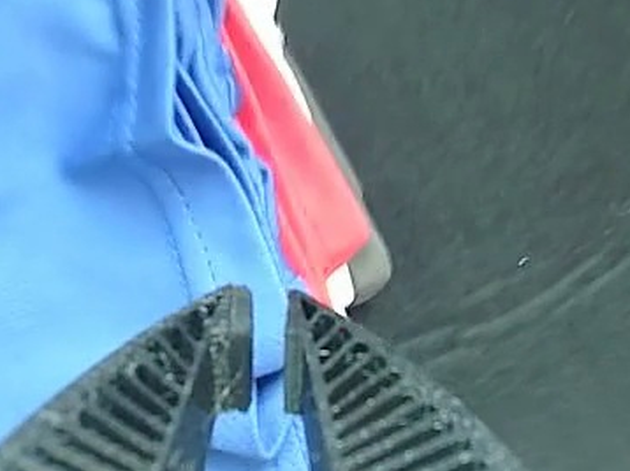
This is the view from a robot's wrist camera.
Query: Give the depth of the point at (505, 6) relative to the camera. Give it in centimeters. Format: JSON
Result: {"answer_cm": 25.2}
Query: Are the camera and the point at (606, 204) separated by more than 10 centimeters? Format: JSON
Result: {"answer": true}
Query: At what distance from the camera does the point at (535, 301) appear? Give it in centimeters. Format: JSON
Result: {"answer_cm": 24.8}
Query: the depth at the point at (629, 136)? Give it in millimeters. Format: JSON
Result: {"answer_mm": 255}
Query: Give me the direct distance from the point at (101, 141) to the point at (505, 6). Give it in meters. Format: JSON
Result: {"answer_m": 0.147}
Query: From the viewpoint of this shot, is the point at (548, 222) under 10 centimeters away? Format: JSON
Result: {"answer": false}
